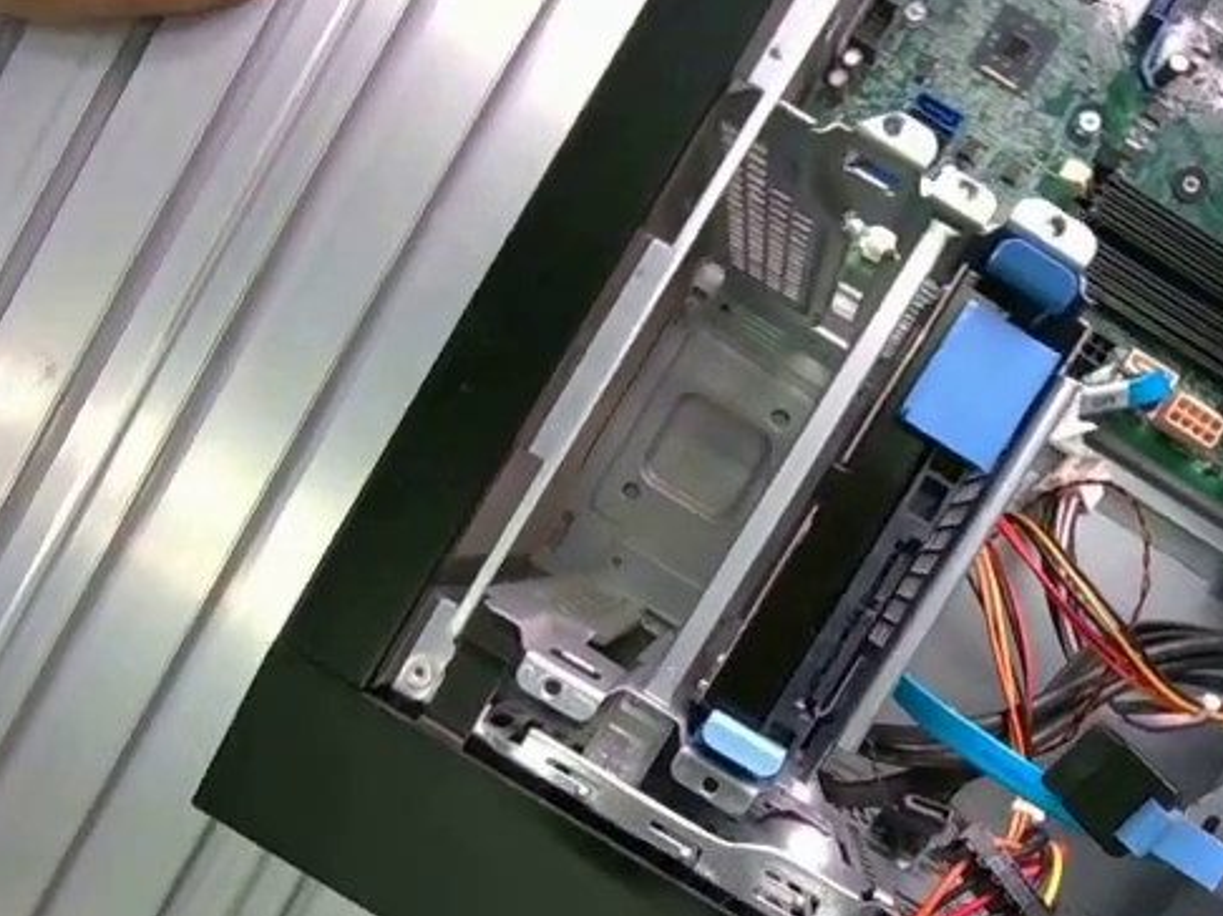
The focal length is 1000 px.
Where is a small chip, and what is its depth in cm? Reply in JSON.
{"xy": [1022, 41], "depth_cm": 31.5}
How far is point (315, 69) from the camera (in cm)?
34.0
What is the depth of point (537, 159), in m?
0.341
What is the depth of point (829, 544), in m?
0.195
